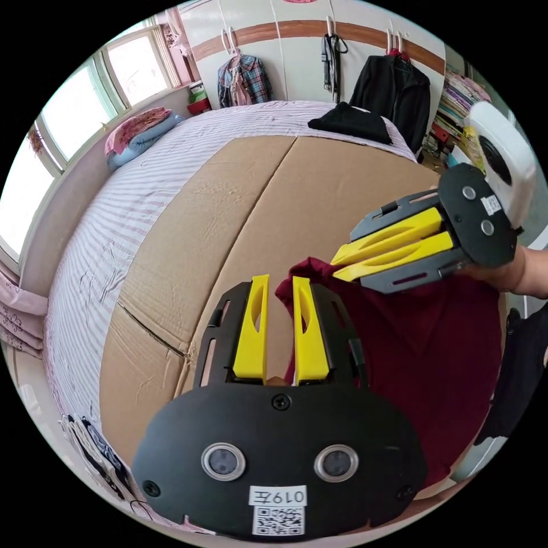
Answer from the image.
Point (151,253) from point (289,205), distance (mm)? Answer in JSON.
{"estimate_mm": 356}
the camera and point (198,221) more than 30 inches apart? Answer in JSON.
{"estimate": false}
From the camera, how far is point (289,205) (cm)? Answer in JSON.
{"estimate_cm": 32.6}
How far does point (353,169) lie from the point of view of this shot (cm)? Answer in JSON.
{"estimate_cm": 35.1}
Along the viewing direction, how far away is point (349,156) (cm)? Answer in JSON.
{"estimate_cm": 37.6}
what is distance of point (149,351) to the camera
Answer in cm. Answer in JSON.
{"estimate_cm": 24.6}
